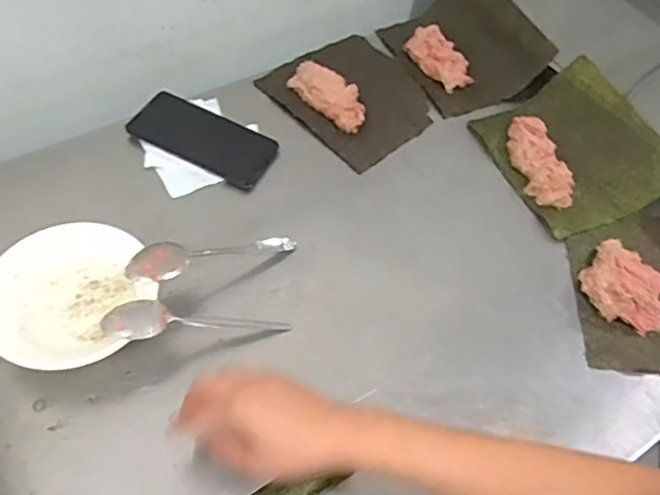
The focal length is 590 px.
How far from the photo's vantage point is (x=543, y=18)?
126.4 centimetres

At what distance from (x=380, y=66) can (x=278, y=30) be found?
142mm

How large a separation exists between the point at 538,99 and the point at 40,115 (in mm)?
628

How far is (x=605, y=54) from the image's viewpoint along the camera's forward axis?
1209 mm

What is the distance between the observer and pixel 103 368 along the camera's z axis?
52.6cm

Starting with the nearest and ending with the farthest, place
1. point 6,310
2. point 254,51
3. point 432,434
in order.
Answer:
1. point 432,434
2. point 6,310
3. point 254,51

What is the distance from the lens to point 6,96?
0.690 metres

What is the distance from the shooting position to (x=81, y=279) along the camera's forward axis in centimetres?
55.8

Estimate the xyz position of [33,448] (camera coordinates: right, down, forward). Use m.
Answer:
(-0.244, 0.166, 0.486)

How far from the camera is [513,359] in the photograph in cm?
57.4

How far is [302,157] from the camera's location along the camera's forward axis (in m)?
0.691

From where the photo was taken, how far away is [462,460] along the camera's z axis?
0.371m

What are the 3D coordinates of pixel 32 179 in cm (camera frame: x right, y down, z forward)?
(-32.4, -7.4, 64.2)

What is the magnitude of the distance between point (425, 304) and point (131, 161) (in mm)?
364

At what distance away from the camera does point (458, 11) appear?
0.828 m

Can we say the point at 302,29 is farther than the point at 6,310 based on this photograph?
Yes

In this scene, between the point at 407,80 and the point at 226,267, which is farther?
the point at 407,80

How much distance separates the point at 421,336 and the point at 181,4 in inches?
18.97

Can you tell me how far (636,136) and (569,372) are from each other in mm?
308

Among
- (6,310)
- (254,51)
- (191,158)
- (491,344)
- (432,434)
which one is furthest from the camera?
(254,51)

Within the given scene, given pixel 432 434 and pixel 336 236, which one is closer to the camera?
pixel 432 434

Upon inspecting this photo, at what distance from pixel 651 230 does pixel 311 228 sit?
1.263ft

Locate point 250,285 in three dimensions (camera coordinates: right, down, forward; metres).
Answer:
(-0.081, 0.039, 0.598)
